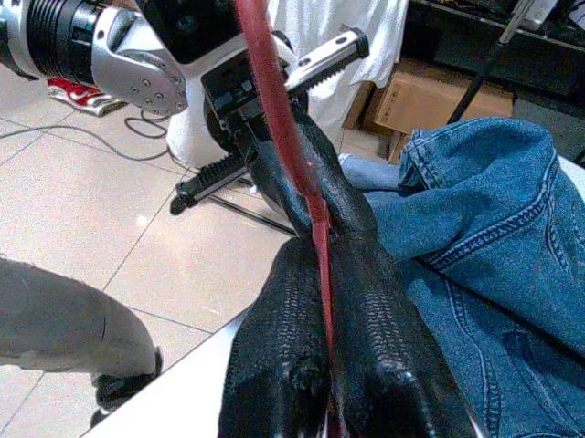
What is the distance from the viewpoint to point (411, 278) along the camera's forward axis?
0.261 m

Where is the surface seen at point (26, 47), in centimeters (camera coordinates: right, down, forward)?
(-15.6, -9.9, 21.2)

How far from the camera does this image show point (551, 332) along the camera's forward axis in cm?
22.0

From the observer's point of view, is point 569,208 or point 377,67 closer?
point 569,208

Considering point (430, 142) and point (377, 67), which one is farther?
point (377, 67)

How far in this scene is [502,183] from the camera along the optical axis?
9.30 inches

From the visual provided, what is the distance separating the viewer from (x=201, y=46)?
150 mm

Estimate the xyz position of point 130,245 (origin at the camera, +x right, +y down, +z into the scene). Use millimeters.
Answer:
(-493, 86, 1102)

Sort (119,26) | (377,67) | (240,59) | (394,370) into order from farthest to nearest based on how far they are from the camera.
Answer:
1. (377,67)
2. (119,26)
3. (240,59)
4. (394,370)

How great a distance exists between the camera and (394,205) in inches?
10.14

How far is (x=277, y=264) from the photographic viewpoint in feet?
0.256

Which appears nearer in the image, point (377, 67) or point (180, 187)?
point (180, 187)

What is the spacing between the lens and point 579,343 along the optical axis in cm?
21.8

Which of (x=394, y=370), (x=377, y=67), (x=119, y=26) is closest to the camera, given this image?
(x=394, y=370)

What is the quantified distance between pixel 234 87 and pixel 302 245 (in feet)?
0.331

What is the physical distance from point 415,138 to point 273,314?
0.939 ft

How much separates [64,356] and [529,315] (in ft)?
1.349

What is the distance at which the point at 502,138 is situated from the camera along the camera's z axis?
0.283 metres

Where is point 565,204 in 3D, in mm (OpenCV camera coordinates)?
(186, -8, 246)

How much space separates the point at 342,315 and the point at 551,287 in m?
0.221

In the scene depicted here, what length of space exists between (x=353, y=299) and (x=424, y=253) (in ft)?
0.623

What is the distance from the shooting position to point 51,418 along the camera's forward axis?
0.755 meters
